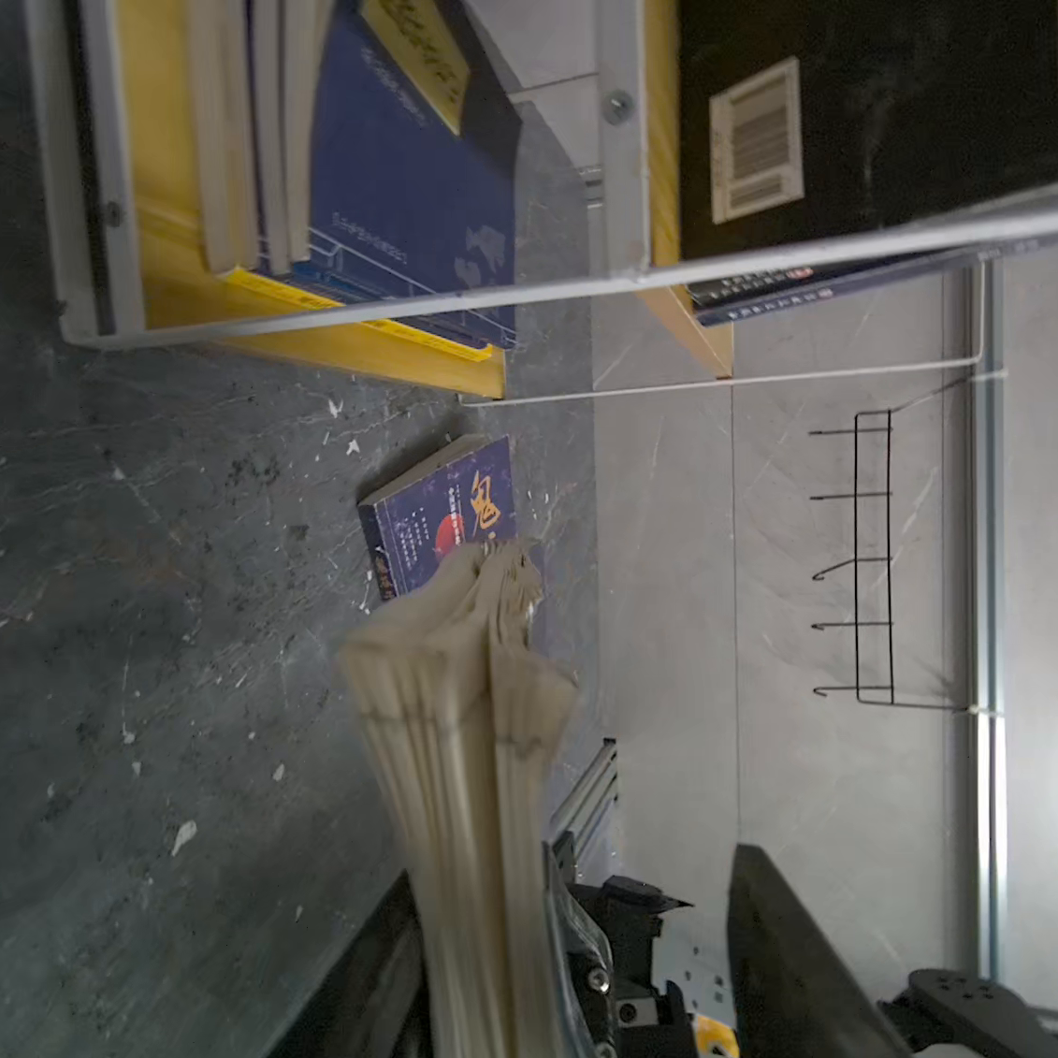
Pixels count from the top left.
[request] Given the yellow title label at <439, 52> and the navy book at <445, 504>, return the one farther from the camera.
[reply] The navy book
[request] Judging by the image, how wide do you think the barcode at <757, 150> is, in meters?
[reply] 0.028 m
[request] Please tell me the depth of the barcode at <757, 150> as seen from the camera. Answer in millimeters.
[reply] 198 mm
